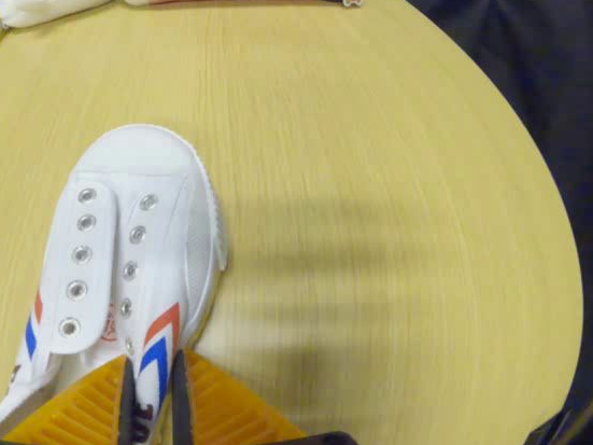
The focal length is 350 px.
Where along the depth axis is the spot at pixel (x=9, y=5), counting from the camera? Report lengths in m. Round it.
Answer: ~0.25 metres
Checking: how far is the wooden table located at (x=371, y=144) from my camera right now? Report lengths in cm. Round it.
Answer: ~24 centimetres
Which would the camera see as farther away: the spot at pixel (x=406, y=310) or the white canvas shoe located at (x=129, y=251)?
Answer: the spot at pixel (x=406, y=310)
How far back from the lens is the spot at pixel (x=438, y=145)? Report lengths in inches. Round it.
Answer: ~10 inches
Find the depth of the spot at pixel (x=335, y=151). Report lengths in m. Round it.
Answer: ~0.23 metres
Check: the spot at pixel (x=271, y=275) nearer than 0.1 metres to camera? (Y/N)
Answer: N
